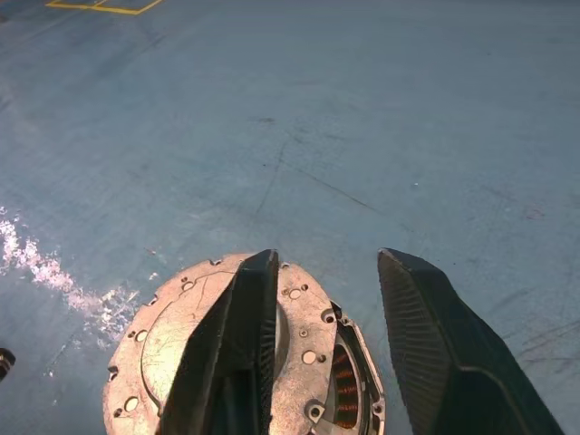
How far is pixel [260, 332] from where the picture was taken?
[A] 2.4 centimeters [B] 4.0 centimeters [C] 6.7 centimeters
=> [C]
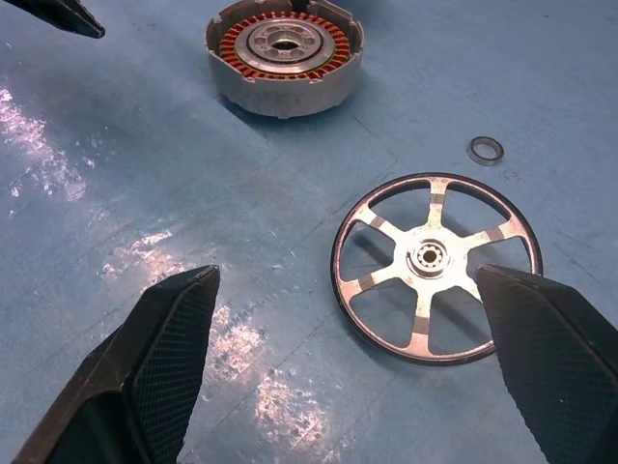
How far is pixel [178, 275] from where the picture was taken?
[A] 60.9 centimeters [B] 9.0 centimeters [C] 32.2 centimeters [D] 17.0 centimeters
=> [B]
